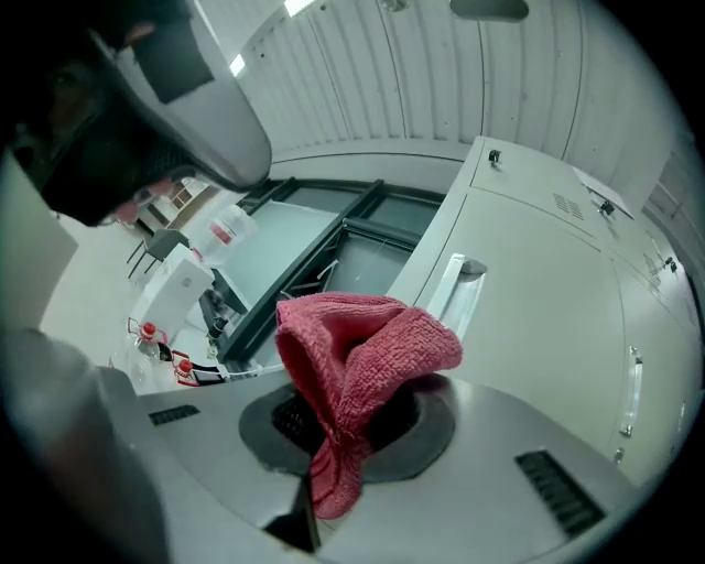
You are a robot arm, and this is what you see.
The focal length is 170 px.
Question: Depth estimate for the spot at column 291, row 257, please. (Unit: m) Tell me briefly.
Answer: I'd say 1.54 m.

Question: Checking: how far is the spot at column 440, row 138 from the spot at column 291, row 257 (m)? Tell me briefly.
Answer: The distance is about 1.84 m.

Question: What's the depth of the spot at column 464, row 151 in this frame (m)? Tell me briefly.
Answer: Looks like 1.08 m.

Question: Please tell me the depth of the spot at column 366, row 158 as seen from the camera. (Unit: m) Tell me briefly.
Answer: 1.60 m, roughly.

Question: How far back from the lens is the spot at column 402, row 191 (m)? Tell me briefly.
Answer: I'd say 1.63 m.

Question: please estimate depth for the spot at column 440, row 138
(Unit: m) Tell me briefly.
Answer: 1.21 m.

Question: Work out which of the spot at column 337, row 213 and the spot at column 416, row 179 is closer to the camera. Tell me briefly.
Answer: the spot at column 416, row 179

